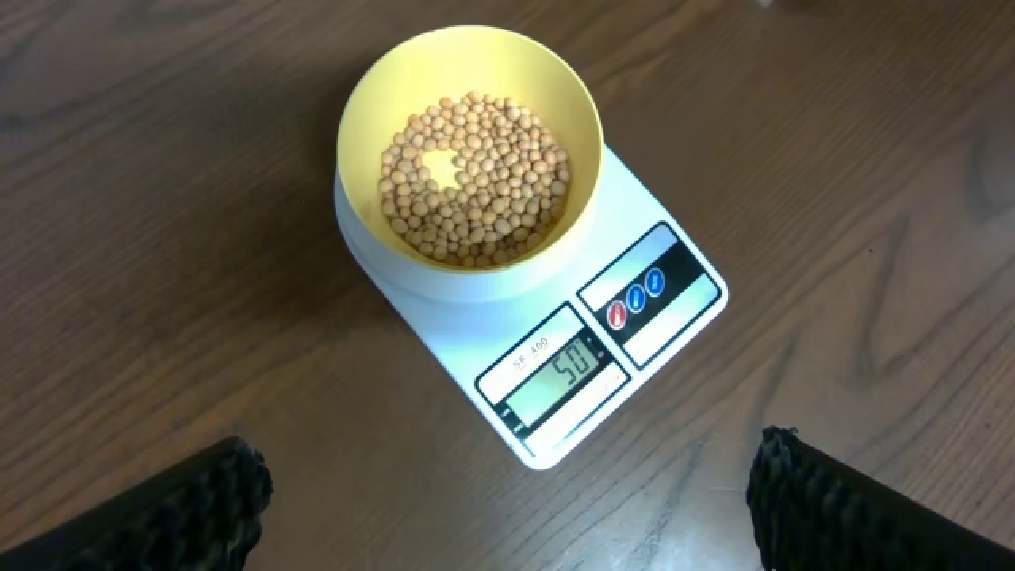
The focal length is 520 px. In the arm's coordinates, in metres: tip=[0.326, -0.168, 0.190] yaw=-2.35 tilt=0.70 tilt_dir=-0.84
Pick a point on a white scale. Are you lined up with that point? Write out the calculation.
White scale: at (551, 351)
Where the gripper would land if lowered vertically: (493, 433)
Offset right in the image ~ 0.031 m
Offset up in the image ~ 0.043 m
Image right, in the arm's axes = (cos(yaw), sin(yaw)) = (cos(-2.35), sin(-2.35)) = (-0.703, -0.711)
Image up, in the arm's axes = (-sin(yaw), cos(yaw)) = (0.711, -0.703)
Move = offset right * image right + offset up * image up = 0.031 * (-0.703, -0.711) + 0.043 * (0.711, -0.703) = (0.009, -0.052) m
New position = tip + move = (0.326, -0.168) + (0.009, -0.052) = (0.335, -0.220) m
Distance to move = sqrt(0.009**2 + (-0.052)**2) = 0.053 m
Lined up (within 0.02 m)? 0.053 >= 0.02, so no
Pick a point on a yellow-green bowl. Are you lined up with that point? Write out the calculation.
Yellow-green bowl: at (460, 61)
Where the gripper would land if lowered vertically: (493, 433)
Offset right in the image ~ -0.019 m
Offset up in the image ~ 0.180 m
Image right, in the arm's axes = (cos(yaw), sin(yaw)) = (cos(-2.35), sin(-2.35)) = (-0.703, -0.711)
Image up, in the arm's axes = (-sin(yaw), cos(yaw)) = (0.711, -0.703)
Move = offset right * image right + offset up * image up = -0.019 * (-0.703, -0.711) + 0.180 * (0.711, -0.703) = (0.141, -0.113) m
New position = tip + move = (0.326, -0.168) + (0.141, -0.113) = (0.467, -0.281) m
Distance to move = sqrt(0.141**2 + (-0.113)**2) = 0.181 m
Lined up (within 0.02 m)? 0.181 >= 0.02, so no
